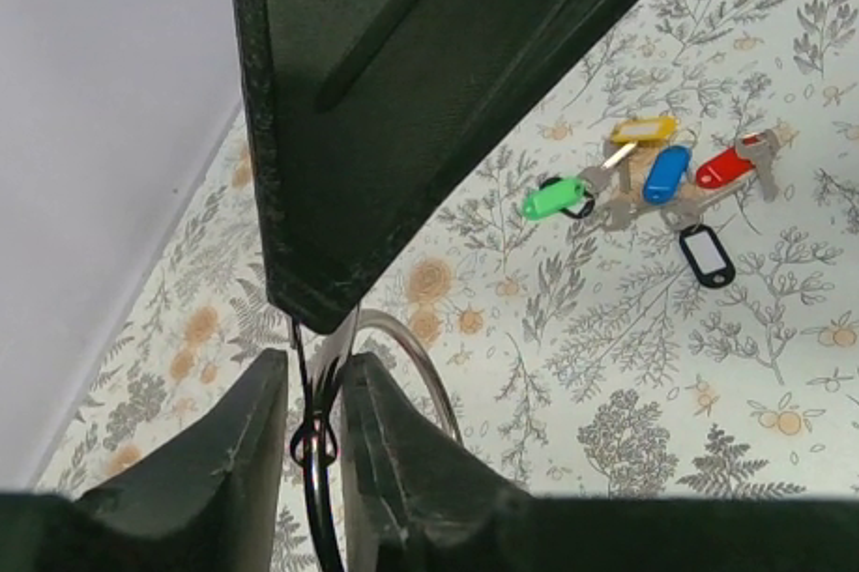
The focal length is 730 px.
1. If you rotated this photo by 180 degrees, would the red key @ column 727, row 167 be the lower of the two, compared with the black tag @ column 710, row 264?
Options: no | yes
yes
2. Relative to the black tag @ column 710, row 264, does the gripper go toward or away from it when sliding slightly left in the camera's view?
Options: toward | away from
away from
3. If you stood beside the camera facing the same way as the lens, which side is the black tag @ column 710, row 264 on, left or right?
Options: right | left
right
